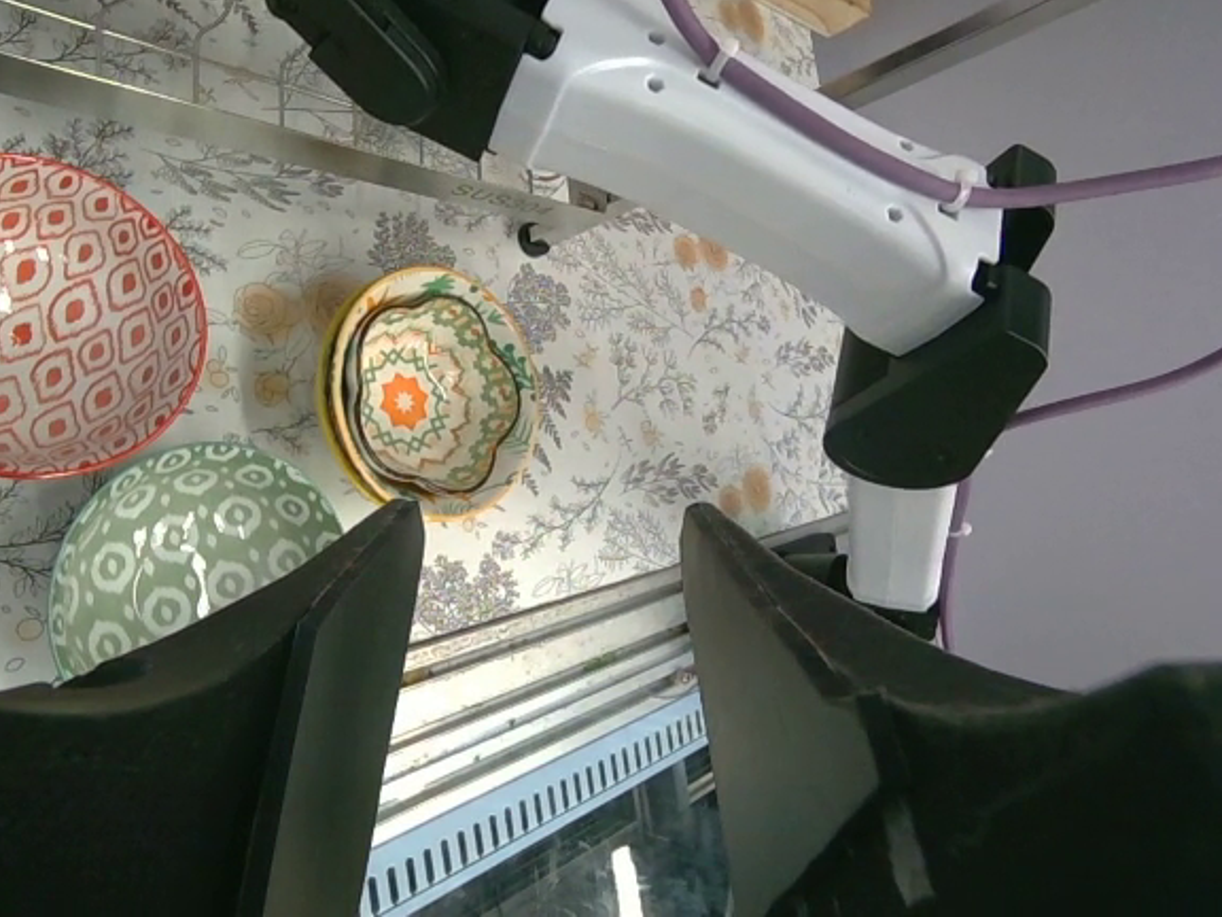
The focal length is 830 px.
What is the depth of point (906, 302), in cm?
30.0
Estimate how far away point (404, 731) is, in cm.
42.7
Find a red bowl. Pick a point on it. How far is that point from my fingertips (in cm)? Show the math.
Where the fingertips would meet: at (547, 522), depth ~ 14.9 cm
Red bowl: at (43, 302), depth ~ 33.1 cm
Ahead = object depth - fingertip depth = 33.1 - 14.9 = 18.2 cm
Right of the fingertips ~ -20.9 cm
Down from the fingertips ~ -6.6 cm
Straight-line distance = sqrt(ahead**2 + right**2 + down**2) = sqrt(18.2**2 + (-20.9)**2 + (-6.6)**2) = 28.5 cm
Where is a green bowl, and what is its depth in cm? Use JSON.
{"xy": [204, 523], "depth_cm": 35.7}
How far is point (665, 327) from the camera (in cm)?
62.5
